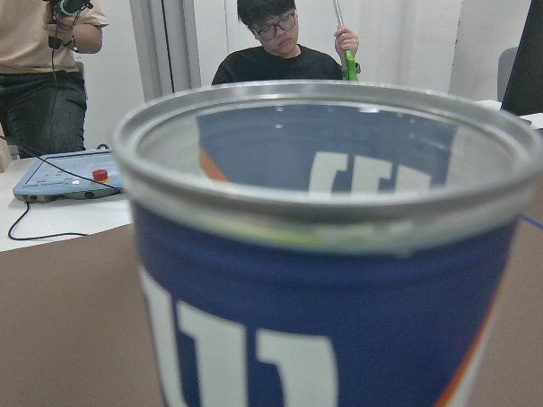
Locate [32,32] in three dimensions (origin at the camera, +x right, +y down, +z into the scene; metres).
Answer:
(-0.701, -0.502, 1.208)

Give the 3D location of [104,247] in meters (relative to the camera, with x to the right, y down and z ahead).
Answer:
(-0.192, 0.051, 0.479)

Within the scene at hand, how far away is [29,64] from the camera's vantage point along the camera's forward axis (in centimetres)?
123.9

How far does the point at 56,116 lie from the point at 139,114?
1.172m

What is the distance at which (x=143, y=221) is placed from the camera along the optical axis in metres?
0.159

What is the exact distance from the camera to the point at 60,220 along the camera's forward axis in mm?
754

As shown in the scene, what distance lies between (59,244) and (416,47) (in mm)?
2077

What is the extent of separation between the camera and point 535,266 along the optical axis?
0.428 m

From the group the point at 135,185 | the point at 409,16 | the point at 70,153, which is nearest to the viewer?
the point at 135,185

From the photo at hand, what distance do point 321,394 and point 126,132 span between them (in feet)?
0.492

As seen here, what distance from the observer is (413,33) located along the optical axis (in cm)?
210.9

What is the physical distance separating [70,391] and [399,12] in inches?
90.47

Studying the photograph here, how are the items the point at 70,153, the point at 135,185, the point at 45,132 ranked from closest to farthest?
the point at 135,185 → the point at 70,153 → the point at 45,132

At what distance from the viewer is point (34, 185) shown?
0.829m

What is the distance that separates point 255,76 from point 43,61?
0.647 metres

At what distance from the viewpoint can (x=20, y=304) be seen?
39.4 cm

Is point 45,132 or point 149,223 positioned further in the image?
point 45,132

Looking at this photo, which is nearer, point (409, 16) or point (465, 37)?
point (465, 37)

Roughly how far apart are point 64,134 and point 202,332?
1.237m

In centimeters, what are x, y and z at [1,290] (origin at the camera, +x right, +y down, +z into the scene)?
(-27.1, 8.7, 41.4)

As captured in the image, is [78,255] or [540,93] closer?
[78,255]

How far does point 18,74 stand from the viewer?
4.093 feet

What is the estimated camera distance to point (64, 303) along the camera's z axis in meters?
0.393
